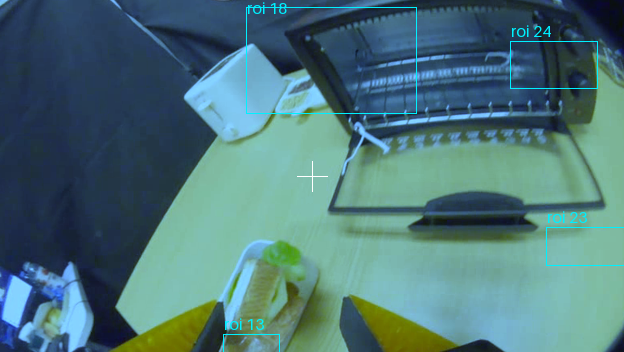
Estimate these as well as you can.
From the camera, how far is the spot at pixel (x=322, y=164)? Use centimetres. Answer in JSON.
{"answer_cm": 36.7}
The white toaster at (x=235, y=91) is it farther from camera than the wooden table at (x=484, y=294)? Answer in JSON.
{"answer": true}
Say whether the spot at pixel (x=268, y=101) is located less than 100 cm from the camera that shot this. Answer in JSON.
{"answer": true}
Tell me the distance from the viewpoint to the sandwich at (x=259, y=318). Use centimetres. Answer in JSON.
{"answer_cm": 12.2}
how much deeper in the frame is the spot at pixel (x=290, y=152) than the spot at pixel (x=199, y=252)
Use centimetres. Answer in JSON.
{"answer_cm": 6.1}
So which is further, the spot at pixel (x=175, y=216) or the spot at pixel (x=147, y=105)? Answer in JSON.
{"answer": "spot at pixel (x=147, y=105)"}
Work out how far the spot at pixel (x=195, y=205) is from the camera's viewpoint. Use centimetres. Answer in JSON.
{"answer_cm": 45.3}
